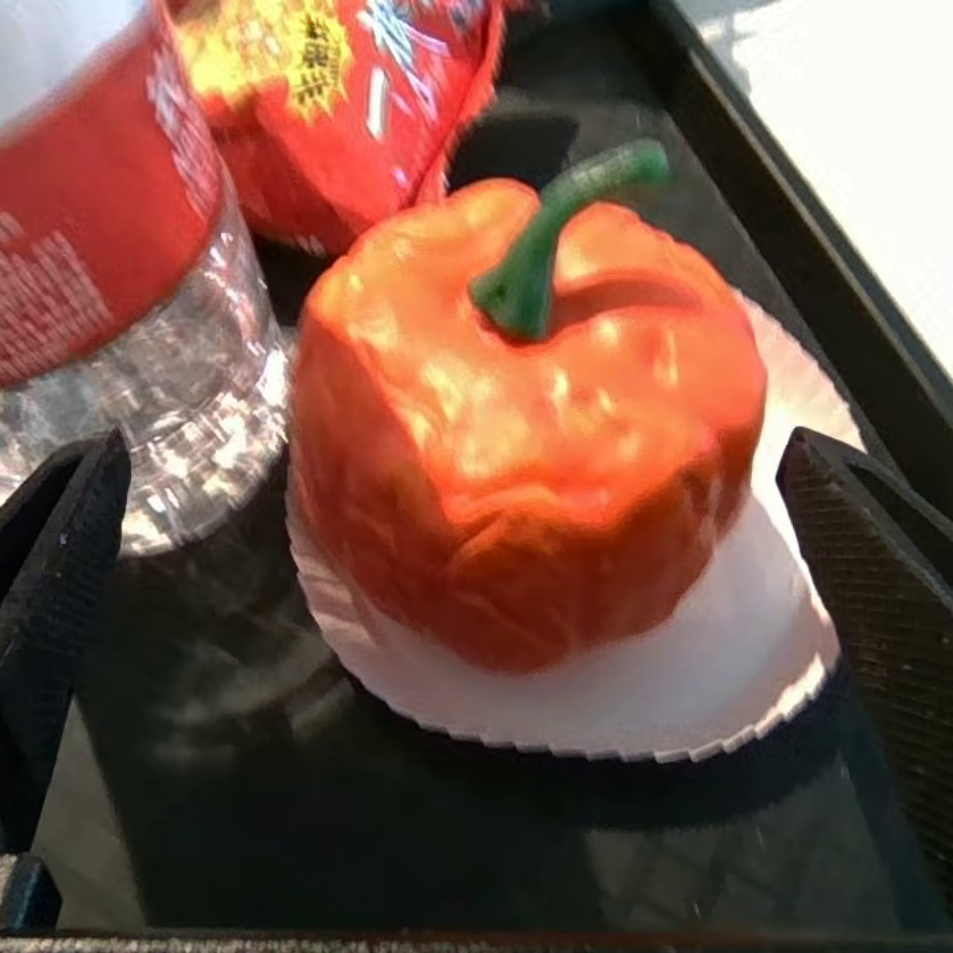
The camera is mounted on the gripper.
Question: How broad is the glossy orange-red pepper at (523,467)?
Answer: That'd be about 7.5cm.

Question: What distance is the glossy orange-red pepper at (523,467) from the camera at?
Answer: Estimated at 11.1cm.

